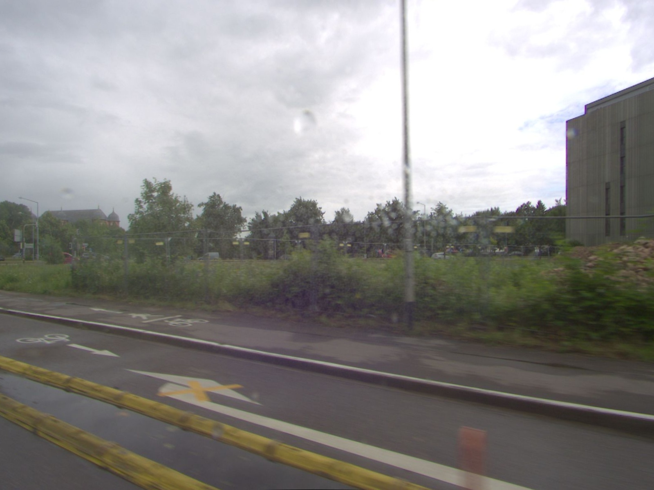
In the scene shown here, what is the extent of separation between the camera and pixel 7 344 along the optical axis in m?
6.58

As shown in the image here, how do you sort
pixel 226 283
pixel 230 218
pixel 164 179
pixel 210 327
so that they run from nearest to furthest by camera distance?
pixel 210 327, pixel 226 283, pixel 164 179, pixel 230 218

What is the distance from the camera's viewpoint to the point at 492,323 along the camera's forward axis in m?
6.88

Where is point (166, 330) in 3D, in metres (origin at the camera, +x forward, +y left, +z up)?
(7.47, 3.04, -1.55)

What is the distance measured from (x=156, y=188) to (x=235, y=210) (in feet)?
128

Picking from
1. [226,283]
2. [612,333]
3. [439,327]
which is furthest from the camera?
[226,283]

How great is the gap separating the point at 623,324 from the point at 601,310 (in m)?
0.57

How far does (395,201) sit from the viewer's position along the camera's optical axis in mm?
67616

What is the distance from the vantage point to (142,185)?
69.0 feet

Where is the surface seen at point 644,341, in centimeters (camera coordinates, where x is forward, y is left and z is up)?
(612, -473, -140)

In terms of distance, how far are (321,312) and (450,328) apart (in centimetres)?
270

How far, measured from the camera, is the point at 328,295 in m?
8.53

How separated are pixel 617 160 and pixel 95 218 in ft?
239

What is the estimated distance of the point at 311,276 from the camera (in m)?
8.86

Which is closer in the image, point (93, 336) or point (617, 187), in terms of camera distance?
point (93, 336)

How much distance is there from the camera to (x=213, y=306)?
33.5ft

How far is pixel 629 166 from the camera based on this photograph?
61.6 m

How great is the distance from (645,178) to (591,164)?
9109 millimetres

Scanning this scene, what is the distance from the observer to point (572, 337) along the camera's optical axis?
6277mm

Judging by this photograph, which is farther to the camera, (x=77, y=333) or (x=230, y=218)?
(x=230, y=218)

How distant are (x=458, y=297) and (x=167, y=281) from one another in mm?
8368

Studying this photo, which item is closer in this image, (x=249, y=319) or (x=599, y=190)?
(x=249, y=319)

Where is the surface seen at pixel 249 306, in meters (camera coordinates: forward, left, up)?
(9.53, 1.86, -1.43)
